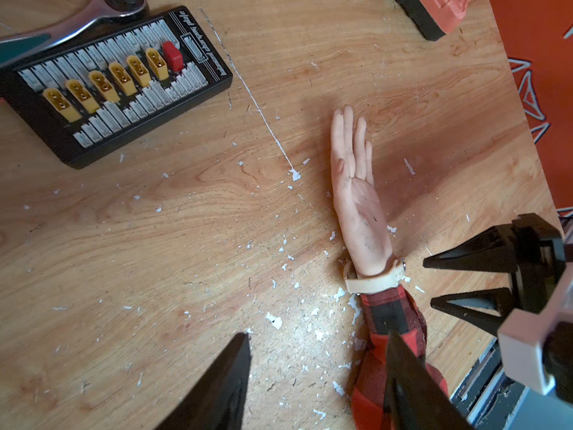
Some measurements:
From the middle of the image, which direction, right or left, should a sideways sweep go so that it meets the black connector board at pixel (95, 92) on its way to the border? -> Left.
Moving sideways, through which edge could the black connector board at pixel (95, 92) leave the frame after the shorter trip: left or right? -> Left.
